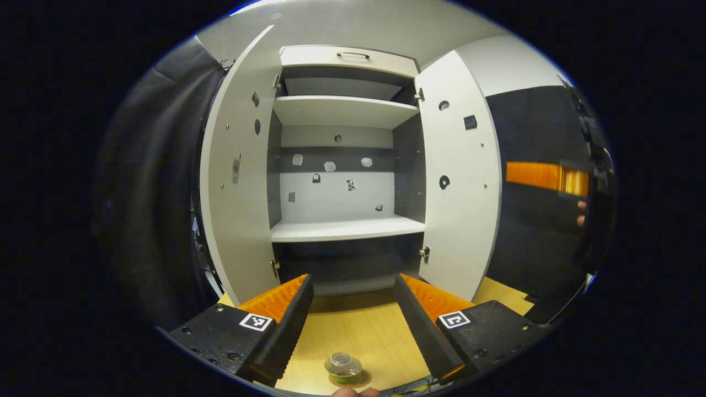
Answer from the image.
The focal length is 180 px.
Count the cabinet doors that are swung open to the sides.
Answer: There are two cabinet doors swung open.
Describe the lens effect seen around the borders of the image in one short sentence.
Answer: The picture has a strong fisheye look, with curved edges and black corners.
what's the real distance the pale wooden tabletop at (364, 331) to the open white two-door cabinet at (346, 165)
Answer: 67.7 cm
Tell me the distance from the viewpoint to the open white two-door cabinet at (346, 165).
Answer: 69.1 cm
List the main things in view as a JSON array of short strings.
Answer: ["white cabinet", "gripper jaws", "square black-and-white markers", "small round container", "pale wooden surface", "black curtain", "fingertips"]
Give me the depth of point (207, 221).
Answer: 15.8 cm
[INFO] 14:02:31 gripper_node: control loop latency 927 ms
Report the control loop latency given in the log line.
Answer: 927 ms
